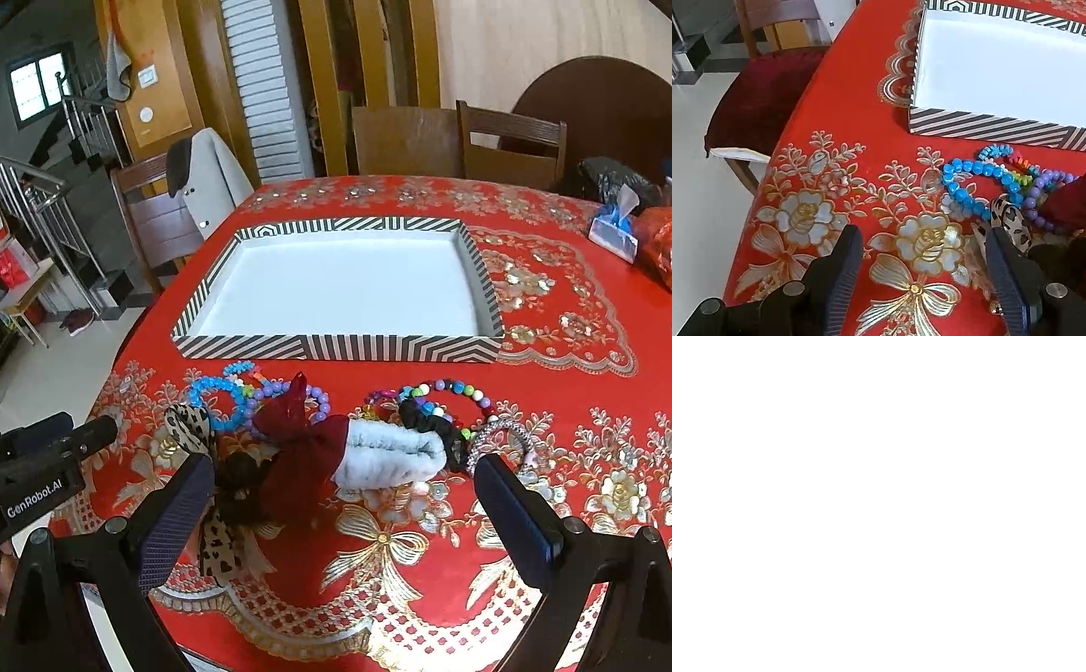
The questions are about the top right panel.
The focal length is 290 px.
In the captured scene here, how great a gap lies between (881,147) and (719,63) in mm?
1937

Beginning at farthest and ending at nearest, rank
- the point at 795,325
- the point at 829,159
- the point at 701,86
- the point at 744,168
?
the point at 701,86 → the point at 744,168 → the point at 829,159 → the point at 795,325

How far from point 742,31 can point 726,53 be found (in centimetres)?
113.8

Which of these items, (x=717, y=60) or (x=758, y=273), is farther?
(x=717, y=60)

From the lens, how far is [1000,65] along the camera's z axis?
31.8cm

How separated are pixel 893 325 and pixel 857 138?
16.6cm

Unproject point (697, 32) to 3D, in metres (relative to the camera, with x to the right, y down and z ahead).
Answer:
(-1.379, -0.961, 1.699)

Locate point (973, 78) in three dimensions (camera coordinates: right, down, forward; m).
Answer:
(0.103, -0.100, 0.306)

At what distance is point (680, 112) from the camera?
4.890 ft

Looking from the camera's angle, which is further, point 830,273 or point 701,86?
point 701,86

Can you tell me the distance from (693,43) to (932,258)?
216.8 centimetres

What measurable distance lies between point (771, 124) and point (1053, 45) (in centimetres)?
65.2

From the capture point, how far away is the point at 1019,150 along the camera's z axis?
25.2 cm

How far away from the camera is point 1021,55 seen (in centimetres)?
32.8

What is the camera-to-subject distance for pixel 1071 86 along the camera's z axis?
0.965 feet

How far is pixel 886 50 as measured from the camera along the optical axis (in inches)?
13.74

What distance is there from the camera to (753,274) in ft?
0.692

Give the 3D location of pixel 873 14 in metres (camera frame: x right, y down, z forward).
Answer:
(-0.015, -0.234, 0.408)

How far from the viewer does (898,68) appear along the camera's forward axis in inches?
12.87

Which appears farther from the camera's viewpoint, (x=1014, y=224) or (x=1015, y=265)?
(x=1014, y=224)

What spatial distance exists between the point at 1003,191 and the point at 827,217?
14.7 centimetres

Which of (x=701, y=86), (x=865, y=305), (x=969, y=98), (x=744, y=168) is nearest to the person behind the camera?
(x=865, y=305)

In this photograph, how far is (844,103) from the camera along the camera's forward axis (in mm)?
302
